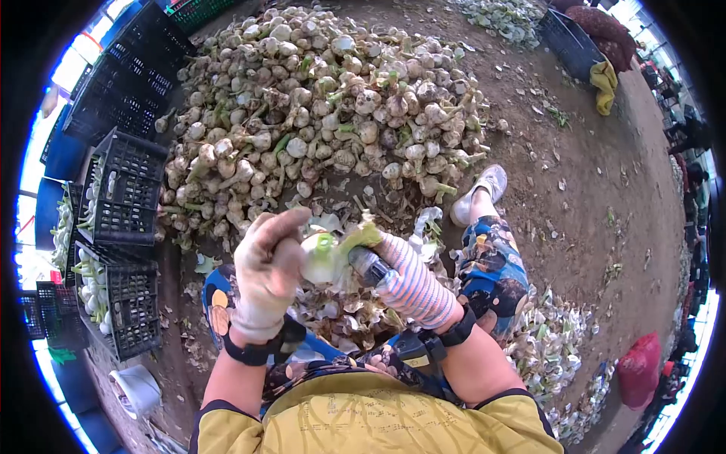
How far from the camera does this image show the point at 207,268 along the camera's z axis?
1.855 feet

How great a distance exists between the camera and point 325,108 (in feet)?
1.655

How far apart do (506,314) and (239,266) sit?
33.3 cm

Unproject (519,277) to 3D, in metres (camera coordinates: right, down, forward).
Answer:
(0.214, 0.058, 0.281)

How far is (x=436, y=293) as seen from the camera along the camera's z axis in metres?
0.224

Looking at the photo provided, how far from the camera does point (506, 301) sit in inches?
10.70

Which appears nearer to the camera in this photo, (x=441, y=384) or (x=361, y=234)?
(x=361, y=234)

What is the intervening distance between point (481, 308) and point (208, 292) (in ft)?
1.541

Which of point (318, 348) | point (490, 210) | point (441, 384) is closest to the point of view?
point (441, 384)

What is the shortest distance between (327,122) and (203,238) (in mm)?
517

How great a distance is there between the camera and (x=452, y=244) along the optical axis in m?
0.637

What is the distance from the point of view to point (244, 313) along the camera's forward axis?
208 mm

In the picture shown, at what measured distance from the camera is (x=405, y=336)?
23.3 cm

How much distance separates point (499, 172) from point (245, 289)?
697mm

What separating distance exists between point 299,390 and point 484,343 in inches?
11.13

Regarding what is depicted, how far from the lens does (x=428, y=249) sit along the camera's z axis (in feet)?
1.991

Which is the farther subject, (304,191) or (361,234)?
(304,191)

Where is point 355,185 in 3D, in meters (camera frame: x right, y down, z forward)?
(-0.042, -0.140, 0.624)

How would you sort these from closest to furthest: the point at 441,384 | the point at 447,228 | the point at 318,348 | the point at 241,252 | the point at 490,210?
the point at 241,252, the point at 441,384, the point at 318,348, the point at 490,210, the point at 447,228

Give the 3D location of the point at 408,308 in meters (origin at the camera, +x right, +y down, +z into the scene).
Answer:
(0.037, 0.069, 0.215)

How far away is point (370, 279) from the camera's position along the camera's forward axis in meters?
0.214

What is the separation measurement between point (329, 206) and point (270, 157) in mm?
209

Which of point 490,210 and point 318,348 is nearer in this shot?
point 318,348
